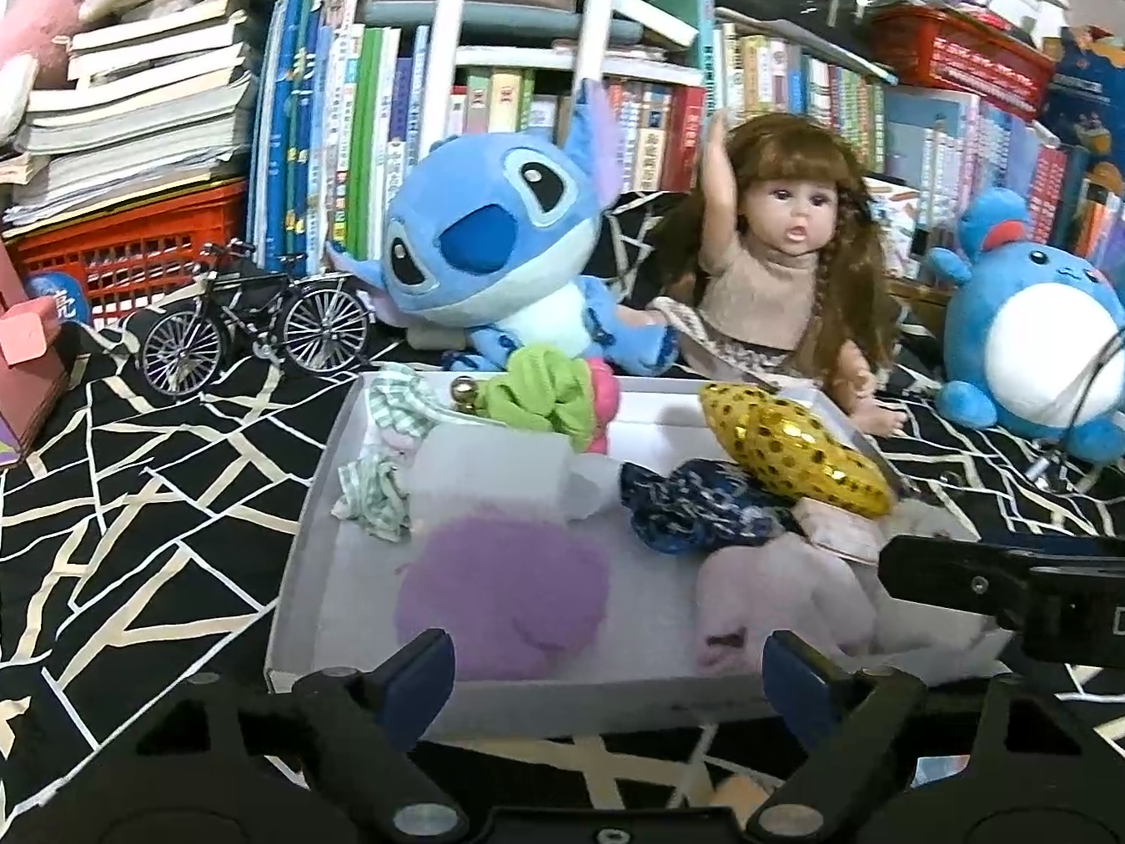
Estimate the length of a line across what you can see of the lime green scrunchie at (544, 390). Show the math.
Physical size ≈ 5.0 cm
Edge pixels: (499, 374), (594, 410)
Apparent size = √((594 - 499)² + (410 - 374)²) = 102 px
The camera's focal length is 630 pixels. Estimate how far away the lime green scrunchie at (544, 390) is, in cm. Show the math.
Distance = focal length · physical size / apparent size = 630 · 5.0 / 102 = 30.9 cm
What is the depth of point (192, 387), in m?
0.37
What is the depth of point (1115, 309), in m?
0.42
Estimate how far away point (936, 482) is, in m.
0.40
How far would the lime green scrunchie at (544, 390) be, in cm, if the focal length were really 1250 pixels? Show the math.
Distance = focal length · physical size / apparent size = 1250 · 5.0 / 102 = 61.3 cm
